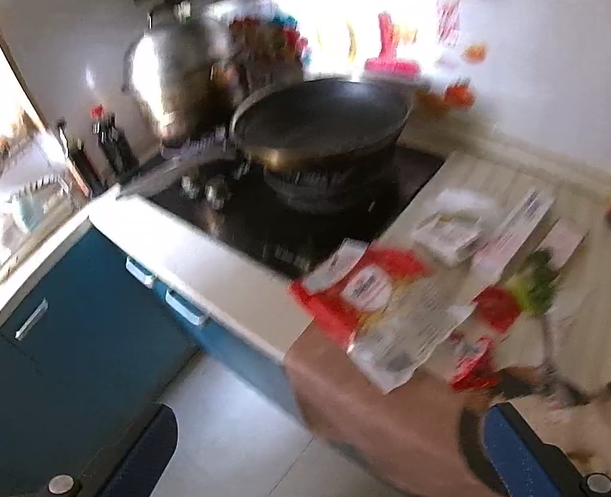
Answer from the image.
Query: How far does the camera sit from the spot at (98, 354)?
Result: The estimated depth of the spot at (98, 354) from the camera is 975 mm.
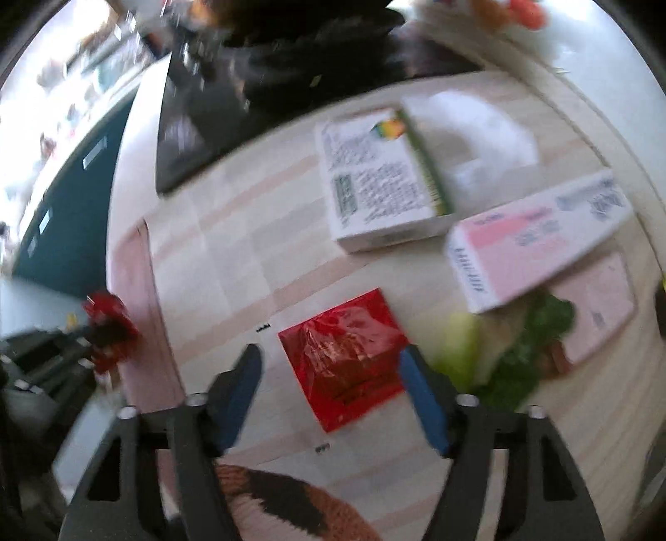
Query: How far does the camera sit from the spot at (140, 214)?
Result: The estimated depth of the spot at (140, 214) from the camera is 184 mm.
